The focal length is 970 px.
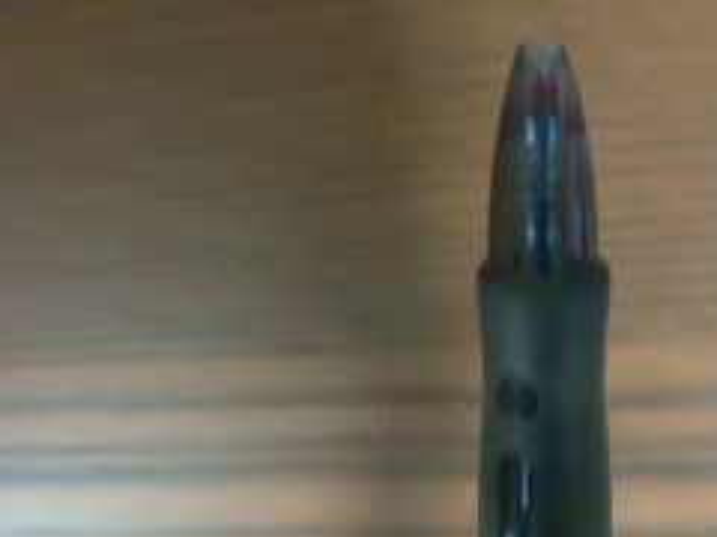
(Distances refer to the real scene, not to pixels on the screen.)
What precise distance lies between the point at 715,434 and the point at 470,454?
31mm

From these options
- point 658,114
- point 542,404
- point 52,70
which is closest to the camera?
point 542,404

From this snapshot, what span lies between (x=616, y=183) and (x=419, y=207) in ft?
0.077

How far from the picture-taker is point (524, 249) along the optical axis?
3.14 inches

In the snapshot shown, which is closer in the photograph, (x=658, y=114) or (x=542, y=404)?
(x=542, y=404)

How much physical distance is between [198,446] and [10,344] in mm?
28

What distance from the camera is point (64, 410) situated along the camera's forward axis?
14.0 cm

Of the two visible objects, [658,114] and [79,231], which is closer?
[658,114]

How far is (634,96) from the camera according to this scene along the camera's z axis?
0.105 m

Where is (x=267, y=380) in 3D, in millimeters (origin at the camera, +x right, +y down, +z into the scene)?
(-11, 15, 129)

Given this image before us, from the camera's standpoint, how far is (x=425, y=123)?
11.3 cm

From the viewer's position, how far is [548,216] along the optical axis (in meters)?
0.079

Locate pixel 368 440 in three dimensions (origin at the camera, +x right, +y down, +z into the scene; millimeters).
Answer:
(2, 22, 128)

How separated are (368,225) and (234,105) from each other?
0.067ft

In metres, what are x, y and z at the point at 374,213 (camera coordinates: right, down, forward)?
(0.003, -0.006, 0.118)

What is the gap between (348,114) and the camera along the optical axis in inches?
4.55

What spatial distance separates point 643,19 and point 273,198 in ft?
0.158

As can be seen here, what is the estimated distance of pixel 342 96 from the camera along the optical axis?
0.377 feet

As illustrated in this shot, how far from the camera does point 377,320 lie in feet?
0.401

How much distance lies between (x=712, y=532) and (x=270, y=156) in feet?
0.237

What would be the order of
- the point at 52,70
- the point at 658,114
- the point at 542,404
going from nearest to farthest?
the point at 542,404 → the point at 658,114 → the point at 52,70

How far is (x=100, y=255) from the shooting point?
0.430 feet

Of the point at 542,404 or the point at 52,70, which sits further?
the point at 52,70
